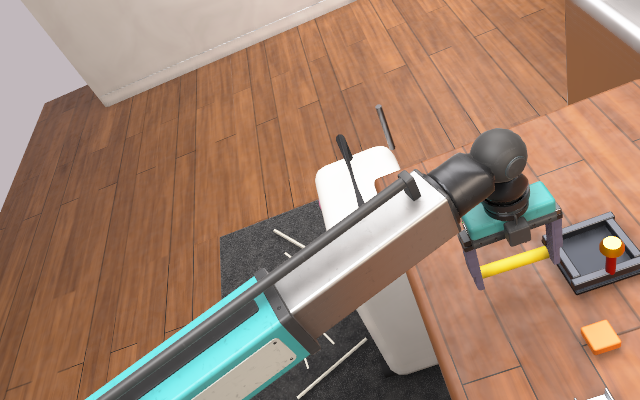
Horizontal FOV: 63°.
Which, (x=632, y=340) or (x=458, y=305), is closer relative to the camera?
(x=632, y=340)

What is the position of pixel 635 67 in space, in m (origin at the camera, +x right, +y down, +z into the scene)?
(0.841, -0.353, 1.403)

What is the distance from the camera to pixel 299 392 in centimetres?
181.2

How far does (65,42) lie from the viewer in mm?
3517

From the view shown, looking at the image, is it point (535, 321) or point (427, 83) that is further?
point (427, 83)

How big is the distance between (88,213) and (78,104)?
4.745 feet

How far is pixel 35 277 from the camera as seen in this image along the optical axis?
109.86 inches

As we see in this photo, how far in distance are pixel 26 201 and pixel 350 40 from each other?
7.543ft

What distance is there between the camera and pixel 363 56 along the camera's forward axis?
3.126m

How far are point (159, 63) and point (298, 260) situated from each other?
11.285 ft

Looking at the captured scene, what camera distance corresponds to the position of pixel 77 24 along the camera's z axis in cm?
345.1

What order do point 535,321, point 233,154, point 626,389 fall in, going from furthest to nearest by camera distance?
point 233,154
point 535,321
point 626,389

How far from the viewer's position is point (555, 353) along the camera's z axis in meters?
0.852

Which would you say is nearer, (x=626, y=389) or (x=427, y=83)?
(x=626, y=389)

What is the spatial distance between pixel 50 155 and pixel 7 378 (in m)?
1.783

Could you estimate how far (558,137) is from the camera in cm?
115.2

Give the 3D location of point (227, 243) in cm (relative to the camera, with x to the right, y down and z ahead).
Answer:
(-42.8, 20.1, 243.5)

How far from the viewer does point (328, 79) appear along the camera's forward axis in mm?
3090

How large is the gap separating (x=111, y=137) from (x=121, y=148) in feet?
0.689

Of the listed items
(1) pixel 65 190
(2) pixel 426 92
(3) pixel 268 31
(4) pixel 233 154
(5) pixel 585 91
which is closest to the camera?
(5) pixel 585 91

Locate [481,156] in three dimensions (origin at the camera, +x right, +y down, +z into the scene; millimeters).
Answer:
(211, -57, 686)

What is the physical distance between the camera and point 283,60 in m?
3.428

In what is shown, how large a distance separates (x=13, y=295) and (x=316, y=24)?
247.2 centimetres
